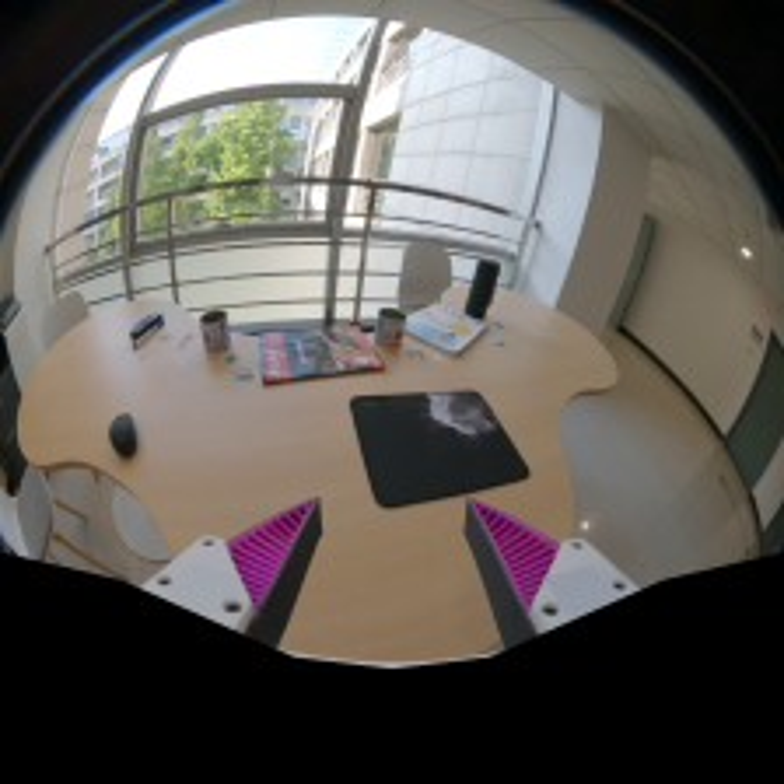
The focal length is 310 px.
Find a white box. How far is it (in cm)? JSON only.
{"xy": [446, 330], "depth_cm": 88.7}
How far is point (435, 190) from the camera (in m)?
1.676
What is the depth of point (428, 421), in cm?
58.4
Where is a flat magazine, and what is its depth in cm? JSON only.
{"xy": [316, 355], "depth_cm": 69.2}
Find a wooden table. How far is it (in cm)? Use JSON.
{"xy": [246, 439], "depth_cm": 47.7}
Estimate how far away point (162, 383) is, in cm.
53.4
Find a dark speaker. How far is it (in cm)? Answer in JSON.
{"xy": [481, 292], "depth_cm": 97.6}
